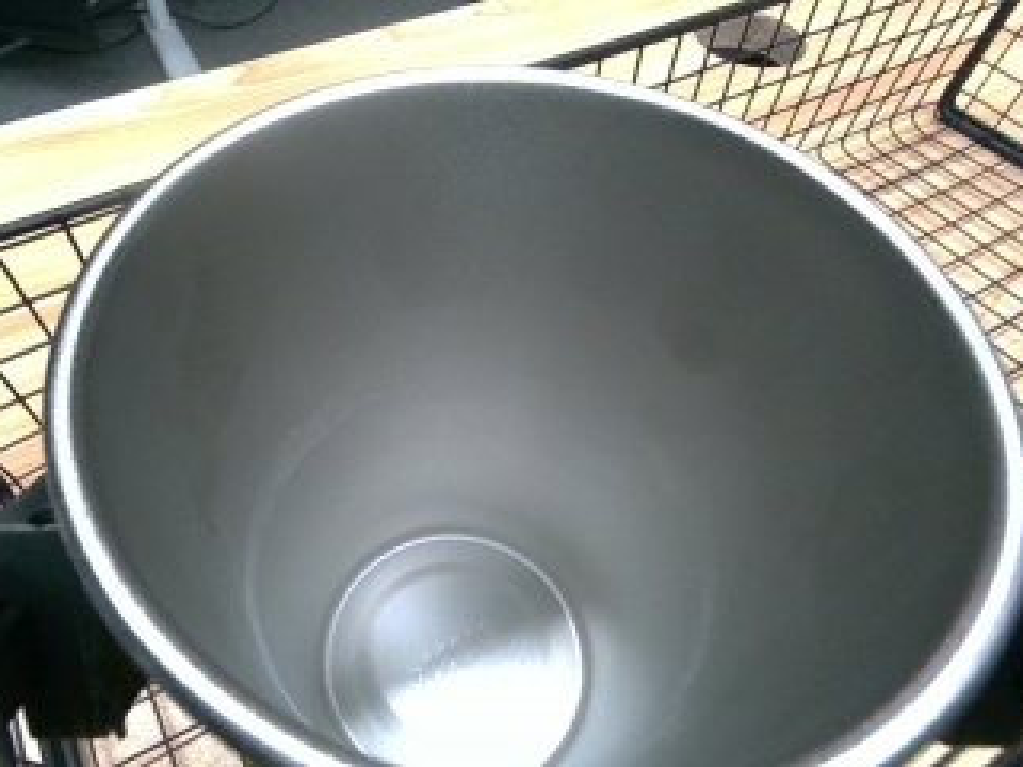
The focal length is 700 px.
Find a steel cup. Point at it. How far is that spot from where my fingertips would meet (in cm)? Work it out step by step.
Where the fingertips would meet: pixel (478, 430), depth ≈ 11.4 cm
Steel cup: pixel (541, 420), depth ≈ 11.3 cm
Ahead = object depth - fingertip depth = 11.3 - 11.4 = -0.1 cm
Right of the fingertips ≈ 1.0 cm
Down from the fingertips ≈ -0.2 cm
Distance = sqrt(ahead^2 + right^2 + down^2) = sqrt((-0.1)^2 + 1.0^2 + (-0.2)^2) = 1.0 cm
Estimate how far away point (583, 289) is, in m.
0.10
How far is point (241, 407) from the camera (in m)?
0.09
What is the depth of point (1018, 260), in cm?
23.1
